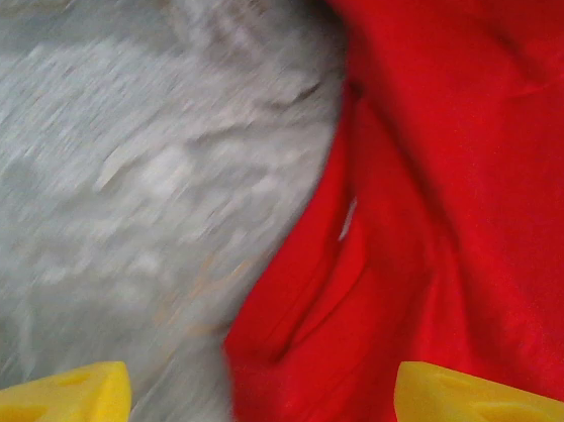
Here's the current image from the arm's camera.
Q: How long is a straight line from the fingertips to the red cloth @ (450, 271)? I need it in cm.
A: 11.0 cm
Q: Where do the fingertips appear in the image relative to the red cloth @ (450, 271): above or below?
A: below
